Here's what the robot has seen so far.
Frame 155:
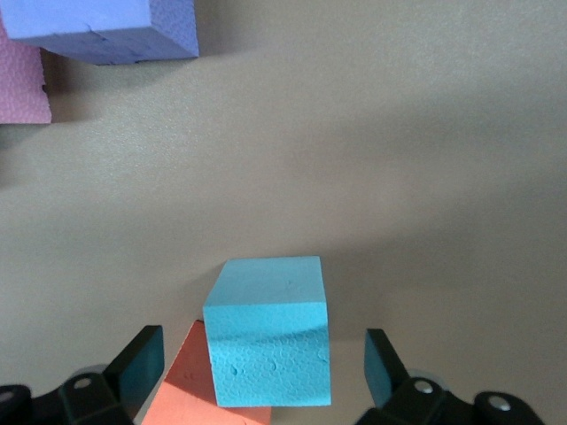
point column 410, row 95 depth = 19.2 cm.
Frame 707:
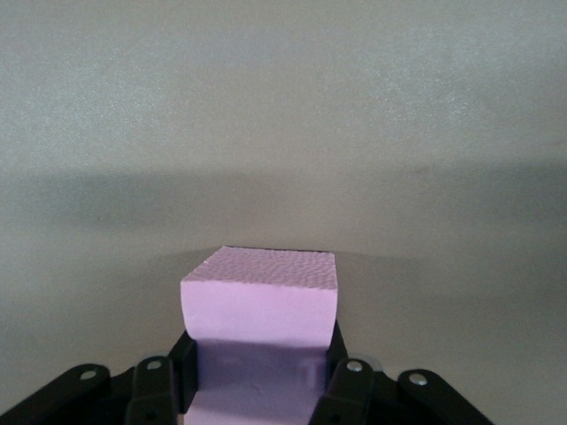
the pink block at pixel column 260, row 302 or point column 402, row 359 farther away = Point column 402, row 359.
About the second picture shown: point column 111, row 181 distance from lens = 18.0 cm.
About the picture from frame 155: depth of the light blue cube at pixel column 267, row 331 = 16.3 cm.
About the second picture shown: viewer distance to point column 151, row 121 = 17.3 cm.
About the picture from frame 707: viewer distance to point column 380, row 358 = 19.2 cm.
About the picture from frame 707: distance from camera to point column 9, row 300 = 19.7 cm.
